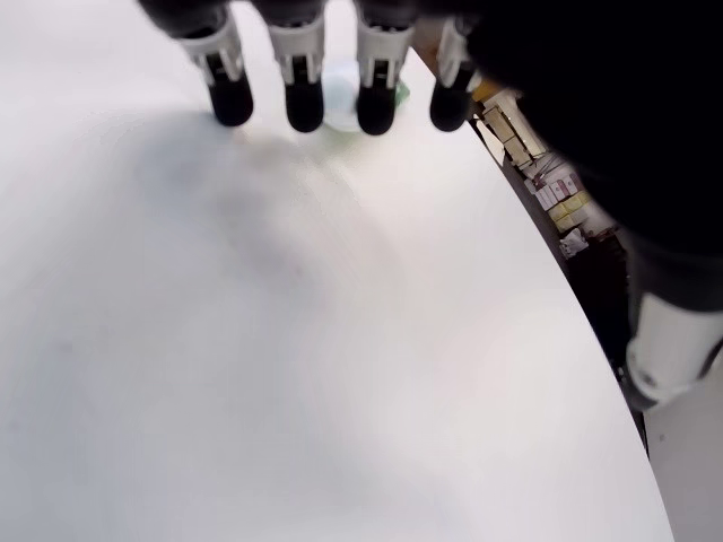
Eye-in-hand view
- Compared to point (79, 236), how much farther from the lens is point (299, 162)?
- 7.4 cm
- Is point (357, 218) less than 20 cm out from the lens?
- yes
- Point (41, 367) and point (307, 313): which one is nearer to the camera?
- point (41, 367)
- Please determine how far apart point (299, 162) and point (307, 313) are.
- 5.7 cm
- Guess how far point (89, 404) is from the lens.
- 6.5 cm
- Point (217, 189): less than 17 cm from camera?
- yes
- Point (217, 189) to point (89, 404), how far?
- 6.6 cm
